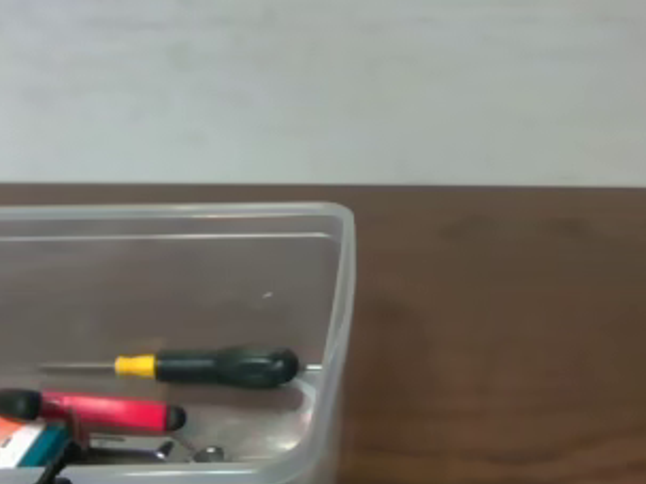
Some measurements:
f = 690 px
pixel (x=65, y=378) z distance from camera	41.1 cm
pixel (x=250, y=391) z distance from camera	38.7 cm
pixel (x=348, y=92) z distance from camera	58.5 cm
pixel (x=297, y=453) z distance from camera	22.1 cm
pixel (x=160, y=160) z distance from camera	64.5 cm
